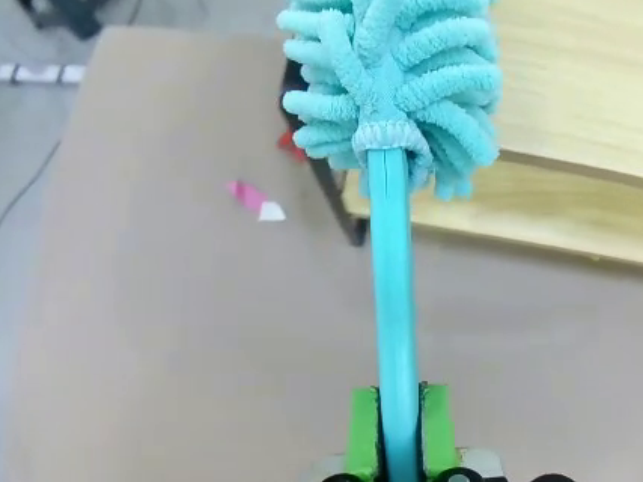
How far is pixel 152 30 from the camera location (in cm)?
63.6

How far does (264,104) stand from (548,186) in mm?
336

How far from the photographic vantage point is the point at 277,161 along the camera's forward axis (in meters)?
0.581

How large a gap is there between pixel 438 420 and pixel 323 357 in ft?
1.397

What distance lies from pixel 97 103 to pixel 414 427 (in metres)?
0.626

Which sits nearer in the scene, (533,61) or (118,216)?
(533,61)

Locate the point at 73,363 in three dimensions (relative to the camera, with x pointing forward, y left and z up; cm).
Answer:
(58.0, 29.0, -13.9)

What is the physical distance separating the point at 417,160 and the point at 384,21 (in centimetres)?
3.7

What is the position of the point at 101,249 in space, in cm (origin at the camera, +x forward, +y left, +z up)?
(59.7, 25.3, -0.8)

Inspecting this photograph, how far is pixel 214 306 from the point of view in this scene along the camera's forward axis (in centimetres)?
56.6

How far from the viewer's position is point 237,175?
586mm

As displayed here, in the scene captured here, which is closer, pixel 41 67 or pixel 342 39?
pixel 342 39

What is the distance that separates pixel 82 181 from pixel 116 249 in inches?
3.95

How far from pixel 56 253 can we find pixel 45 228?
37mm

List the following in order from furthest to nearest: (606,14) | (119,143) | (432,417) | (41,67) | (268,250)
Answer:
1. (41,67)
2. (119,143)
3. (268,250)
4. (606,14)
5. (432,417)

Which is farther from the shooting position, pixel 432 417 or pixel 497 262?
pixel 497 262

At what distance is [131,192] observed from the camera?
60.2 cm

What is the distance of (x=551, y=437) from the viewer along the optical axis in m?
0.495

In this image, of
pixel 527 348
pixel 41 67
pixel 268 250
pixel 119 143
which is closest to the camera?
pixel 527 348

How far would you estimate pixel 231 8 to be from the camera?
66.57 inches

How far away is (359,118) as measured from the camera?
0.136 metres

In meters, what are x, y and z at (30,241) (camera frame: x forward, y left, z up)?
(1.580, 0.928, 0.005)

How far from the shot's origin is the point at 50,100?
1670mm
